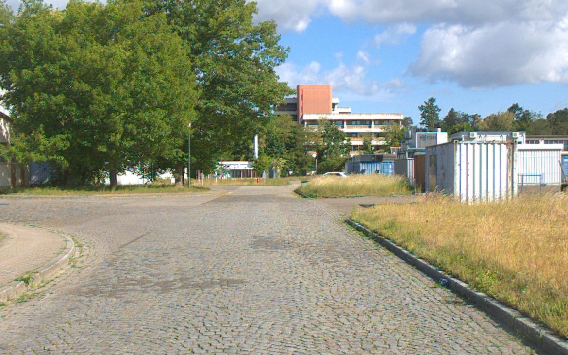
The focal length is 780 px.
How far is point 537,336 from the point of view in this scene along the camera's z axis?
298 inches

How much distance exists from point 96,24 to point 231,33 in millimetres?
18808

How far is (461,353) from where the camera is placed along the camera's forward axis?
7.02 m

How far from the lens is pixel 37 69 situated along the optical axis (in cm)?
5179

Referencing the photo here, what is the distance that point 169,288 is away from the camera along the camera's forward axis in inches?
410

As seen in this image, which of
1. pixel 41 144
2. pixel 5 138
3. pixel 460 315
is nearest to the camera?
pixel 460 315

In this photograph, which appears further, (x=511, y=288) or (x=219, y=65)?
(x=219, y=65)

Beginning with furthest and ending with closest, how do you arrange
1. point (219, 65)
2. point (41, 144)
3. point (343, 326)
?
point (219, 65)
point (41, 144)
point (343, 326)

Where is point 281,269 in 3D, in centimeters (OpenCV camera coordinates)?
(-3, 138, 1236)

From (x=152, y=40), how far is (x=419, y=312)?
155 ft

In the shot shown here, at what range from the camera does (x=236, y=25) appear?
69.4m

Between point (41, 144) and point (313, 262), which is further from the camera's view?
point (41, 144)

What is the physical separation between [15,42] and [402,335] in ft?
160

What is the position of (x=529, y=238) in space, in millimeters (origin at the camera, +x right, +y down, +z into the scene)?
(4064, 957, 12942)

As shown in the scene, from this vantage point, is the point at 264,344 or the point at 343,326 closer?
the point at 264,344

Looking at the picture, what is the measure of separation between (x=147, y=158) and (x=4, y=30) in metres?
12.4

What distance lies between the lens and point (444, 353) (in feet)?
23.0

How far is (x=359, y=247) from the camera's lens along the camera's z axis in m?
16.8

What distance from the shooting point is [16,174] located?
189 ft

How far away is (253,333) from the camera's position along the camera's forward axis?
7.51 metres

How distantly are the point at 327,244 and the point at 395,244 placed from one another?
5.37 ft

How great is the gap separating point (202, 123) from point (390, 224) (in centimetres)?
4661

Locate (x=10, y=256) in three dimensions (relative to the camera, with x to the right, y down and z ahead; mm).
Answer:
(-4911, 1354, 14131)
